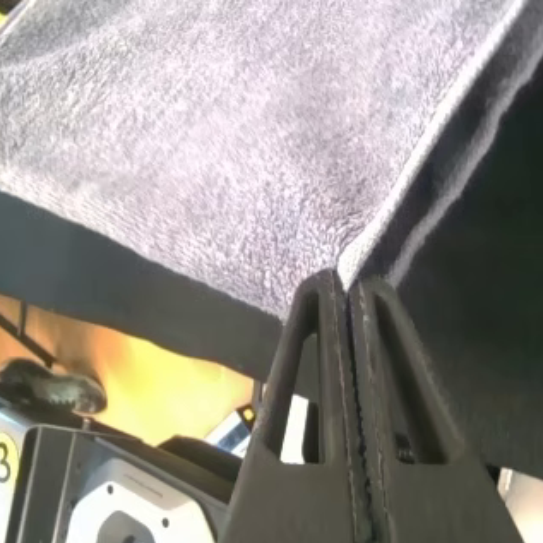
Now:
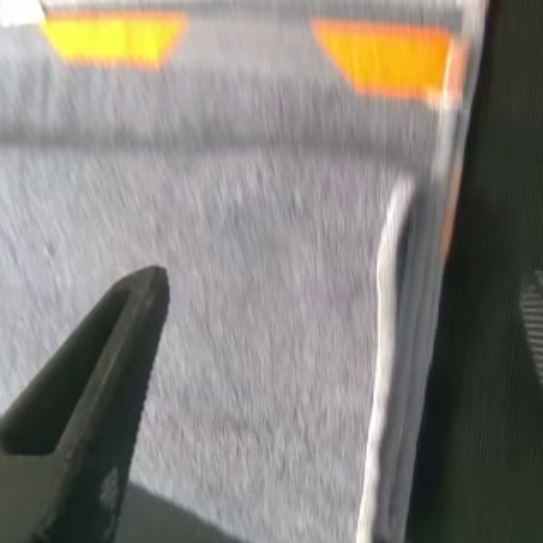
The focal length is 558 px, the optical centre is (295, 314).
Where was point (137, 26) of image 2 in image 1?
out of view
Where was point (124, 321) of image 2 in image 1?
on the gripper
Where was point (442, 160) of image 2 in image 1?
out of view
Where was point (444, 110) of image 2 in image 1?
out of view
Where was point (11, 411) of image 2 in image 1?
on the gripper
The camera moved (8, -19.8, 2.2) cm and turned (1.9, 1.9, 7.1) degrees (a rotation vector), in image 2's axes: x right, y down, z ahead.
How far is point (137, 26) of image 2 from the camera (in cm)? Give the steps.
Match in image 1: out of view, so can't triangulate
Depth ~ 23.2 cm
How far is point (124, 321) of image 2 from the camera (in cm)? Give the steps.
Match in image 1: it moves with the camera, so can't triangulate
Depth ~ 10.6 cm
